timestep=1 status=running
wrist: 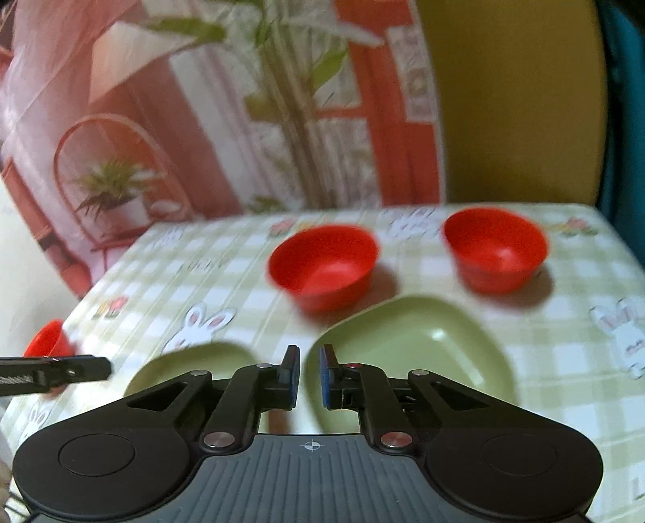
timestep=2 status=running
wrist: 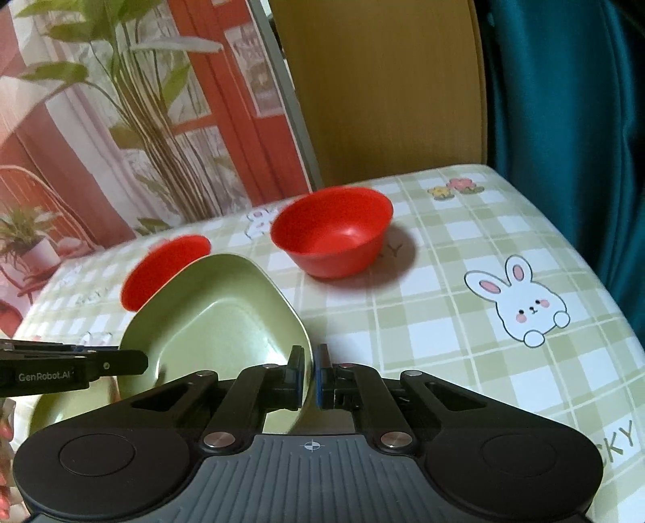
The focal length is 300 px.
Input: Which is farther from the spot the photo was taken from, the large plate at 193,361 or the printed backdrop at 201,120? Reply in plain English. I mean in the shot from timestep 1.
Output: The printed backdrop is further.
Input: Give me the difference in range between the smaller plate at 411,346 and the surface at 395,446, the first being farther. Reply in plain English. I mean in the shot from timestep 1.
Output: The smaller plate at 411,346 is farther by 8 inches.
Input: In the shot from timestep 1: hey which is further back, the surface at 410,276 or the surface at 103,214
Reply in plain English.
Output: The surface at 103,214, it's more distant.
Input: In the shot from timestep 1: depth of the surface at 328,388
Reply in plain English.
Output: Close to 4 inches.
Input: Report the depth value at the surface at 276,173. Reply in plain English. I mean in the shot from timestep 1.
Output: It's about 21 inches away.
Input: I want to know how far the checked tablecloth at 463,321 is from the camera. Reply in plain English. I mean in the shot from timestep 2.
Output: The camera is 9 inches from the checked tablecloth at 463,321.
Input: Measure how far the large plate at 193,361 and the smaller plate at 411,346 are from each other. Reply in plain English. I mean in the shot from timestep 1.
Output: That's roughly 8 inches.
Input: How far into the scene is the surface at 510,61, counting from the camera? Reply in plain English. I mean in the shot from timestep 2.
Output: The camera is 10 inches from the surface at 510,61.
